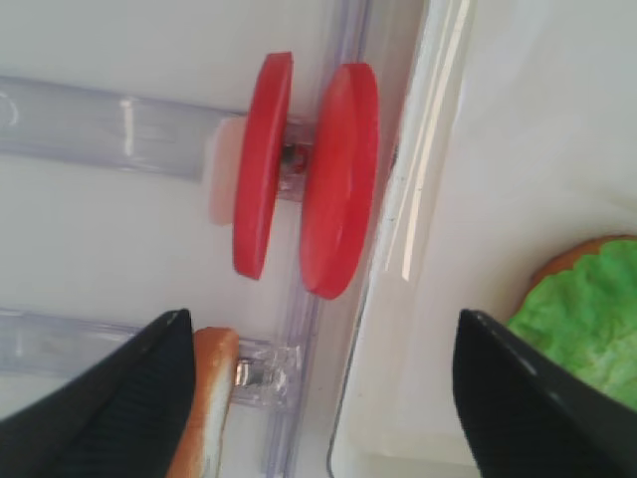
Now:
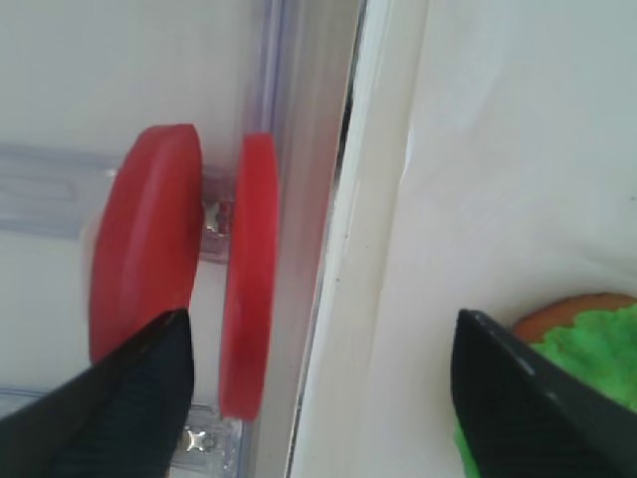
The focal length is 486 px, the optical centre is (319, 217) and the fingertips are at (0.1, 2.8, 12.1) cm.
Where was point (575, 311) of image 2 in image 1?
[600, 242]
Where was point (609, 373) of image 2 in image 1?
[630, 302]
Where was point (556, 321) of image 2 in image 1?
[584, 251]
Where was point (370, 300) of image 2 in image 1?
[420, 238]
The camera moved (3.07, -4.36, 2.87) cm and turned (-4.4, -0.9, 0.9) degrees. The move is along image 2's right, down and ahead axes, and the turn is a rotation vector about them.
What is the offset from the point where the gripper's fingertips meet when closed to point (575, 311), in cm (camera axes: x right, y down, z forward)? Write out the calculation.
Match in image 1: (600, 242)
Lens distortion: small
With the camera's turn undone = (600, 242) rotated by (4.4, 0.9, -0.9) degrees = (610, 200)
Parallax in y = 200 - 311 = -111 px
Pixels from centre = 200 - 217 = -17 px
Depth = (focal length * move down - pixels from centre * move ahead) / parallax = (486 * (-4.36) - (-17) * 2.87) / (-111) = (-2118.96 - (-48.79)) / (-111) = -2070.17 / (-111) = 18.7 cm
Right of the camera = (x - centre x) * depth / focal length = (575 - 319) * 18.7 / 486 = 9.9 cm
Down from the camera = (y - centre y) * depth / focal length = (311 - 217) * 18.7 / 486 = 3.6 cm
From the fingertips = (right, down, depth) - fingertips = (9.9, 3.6, 18.7) - (0.1, 2.8, 12.1) = (9.8, 0.8, 6.6) cm
Is that point where the fingertips would close? no
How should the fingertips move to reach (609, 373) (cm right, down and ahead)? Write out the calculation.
Match in image 1: (630, 302)
Lens distortion: small
With the camera's turn undone = (630, 302) rotated by (4.4, 0.9, -0.9) degrees = (639, 260)
Parallax in y = 260 - 373 = -113 px
Pixels from centre = 260 - 217 = 43 px
Depth = (focal length * move down - pixels from centre * move ahead) / parallax = (486 * (-4.36) - 43 * 2.87) / (-113) = (-2118.96 - 123.41) / (-113) = -2242.37 / (-113) = 19.8 cm
Right of the camera = (x - centre x) * depth / focal length = (609 - 319) * 19.8 / 486 = 11.8 cm
Down from the camera = (y - centre y) * depth / focal length = (373 - 217) * 19.8 / 486 = 6.4 cm
From the fingertips = (right, down, depth) - fingertips = (11.8, 6.4, 19.8) - (0.1, 2.8, 12.1) = (11.7, 3.6, 7.7) cm
Is that point where the fingertips would close? no
